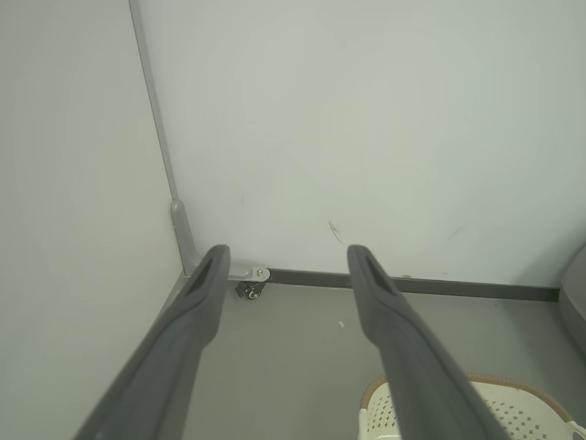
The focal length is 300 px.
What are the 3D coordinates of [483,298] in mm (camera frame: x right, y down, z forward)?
(473, 195, 732)

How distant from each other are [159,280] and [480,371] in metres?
0.662

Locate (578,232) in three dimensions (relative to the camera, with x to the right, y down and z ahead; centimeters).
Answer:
(60.3, 2.7, 60.3)

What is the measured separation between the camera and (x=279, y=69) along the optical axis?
482 mm

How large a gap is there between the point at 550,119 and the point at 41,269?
767 millimetres

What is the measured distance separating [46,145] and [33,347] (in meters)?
0.224

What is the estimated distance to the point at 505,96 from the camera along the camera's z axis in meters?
0.469

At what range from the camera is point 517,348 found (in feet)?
2.051

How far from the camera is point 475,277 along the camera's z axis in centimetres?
70.8

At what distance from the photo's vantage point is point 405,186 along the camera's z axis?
58.6 centimetres

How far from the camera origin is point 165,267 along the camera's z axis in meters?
0.618

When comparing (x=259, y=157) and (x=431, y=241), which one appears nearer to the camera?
(x=259, y=157)

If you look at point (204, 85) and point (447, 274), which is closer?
point (204, 85)

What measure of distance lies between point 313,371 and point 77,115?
1.872 ft

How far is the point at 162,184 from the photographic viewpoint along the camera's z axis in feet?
1.879

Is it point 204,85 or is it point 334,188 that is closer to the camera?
point 204,85

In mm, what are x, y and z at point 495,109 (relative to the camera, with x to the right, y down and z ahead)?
(339, -184, 482)

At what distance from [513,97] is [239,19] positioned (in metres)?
0.455

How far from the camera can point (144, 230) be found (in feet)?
1.738

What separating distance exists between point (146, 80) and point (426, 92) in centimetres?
46.2

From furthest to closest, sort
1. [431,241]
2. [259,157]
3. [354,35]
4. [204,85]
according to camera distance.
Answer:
1. [431,241]
2. [259,157]
3. [204,85]
4. [354,35]

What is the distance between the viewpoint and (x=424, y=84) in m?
0.473

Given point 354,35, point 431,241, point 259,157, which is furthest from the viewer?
point 431,241
